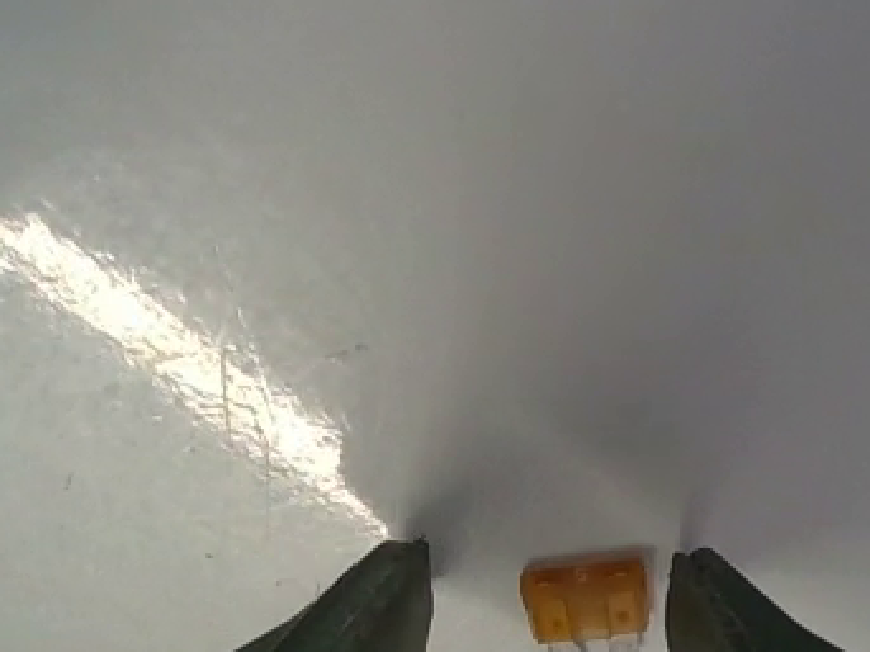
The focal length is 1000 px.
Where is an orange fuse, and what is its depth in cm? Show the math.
Pixel: (589, 599)
Endpoints: (528, 617), (647, 603)
Apparent span = √((647 − 528)² + (617 − 603)²) = 120 px
Actual span ≈ 1.8 cm
Depth = focal length × actual span / apparent span = 1000 × 1.8 / 120 = 15.0 cm
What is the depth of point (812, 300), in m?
0.129
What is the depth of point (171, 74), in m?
0.115
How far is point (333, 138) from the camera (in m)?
0.119
